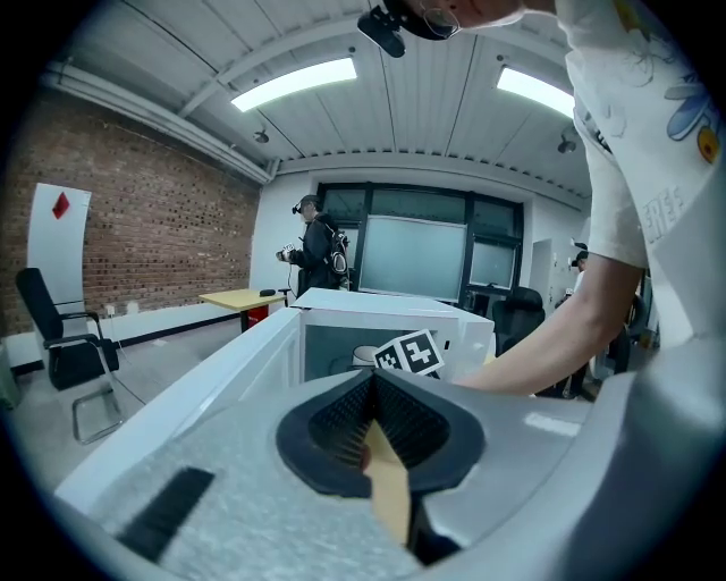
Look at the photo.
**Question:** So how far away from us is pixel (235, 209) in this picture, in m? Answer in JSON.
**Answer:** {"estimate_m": 2.205}

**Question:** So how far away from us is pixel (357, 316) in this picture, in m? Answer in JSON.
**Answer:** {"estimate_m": 0.314}

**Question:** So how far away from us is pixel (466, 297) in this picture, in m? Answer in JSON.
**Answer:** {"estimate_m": 2.430}

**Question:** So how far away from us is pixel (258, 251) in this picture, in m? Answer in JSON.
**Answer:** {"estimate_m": 2.665}

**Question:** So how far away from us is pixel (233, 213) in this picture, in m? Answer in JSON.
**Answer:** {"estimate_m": 2.185}

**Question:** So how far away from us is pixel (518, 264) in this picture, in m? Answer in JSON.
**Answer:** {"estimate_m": 2.165}

